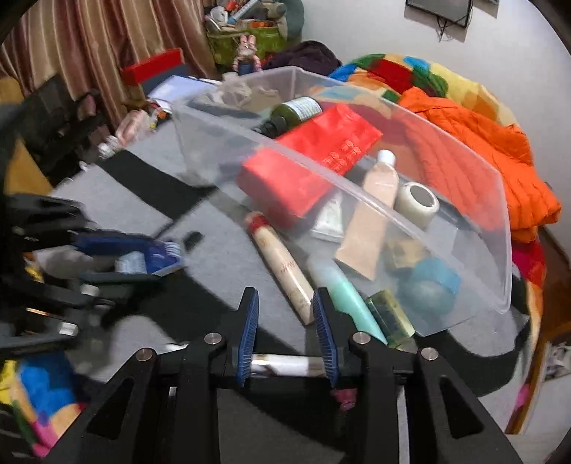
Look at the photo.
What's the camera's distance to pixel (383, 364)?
6.2 cm

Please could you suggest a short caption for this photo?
Robot gripper beside a bin of toiletry-like items

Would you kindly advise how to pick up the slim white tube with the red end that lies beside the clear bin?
Grip it gently across its middle.

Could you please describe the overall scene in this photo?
A robot gripper with dark fingers reaches over a surface covered in grey and black striped fabric. A clear plastic bin holding tubes, bottles and a red box stands on it, with a few more slim items lying beside the bin. Colourful fabric, including a bright orange piece, is bunched up behind it.

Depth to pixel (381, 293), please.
12.1 cm

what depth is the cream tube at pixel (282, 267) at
13.9 cm

